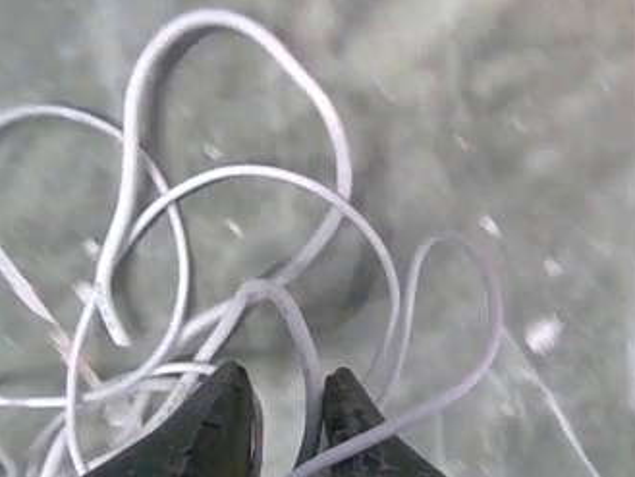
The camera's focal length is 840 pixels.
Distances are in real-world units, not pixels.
how far the spot at pixel column 151, row 277 from the spot at pixel column 60, row 456
Answer:
41mm
What's the range from the camera to the spot at pixel column 558, row 0?
Answer:
163mm
what is distance of the spot at pixel column 300, row 51 to the camera
Answer:
155mm
depth of the spot at pixel column 193, row 203
Answer:
158mm
I want the depth gap: how far behind the spot at pixel column 385, row 462 is the spot at pixel column 151, row 277?
Answer:
65mm
Find the distance between the spot at pixel column 269, row 194 and the camera.
Answer:
160mm
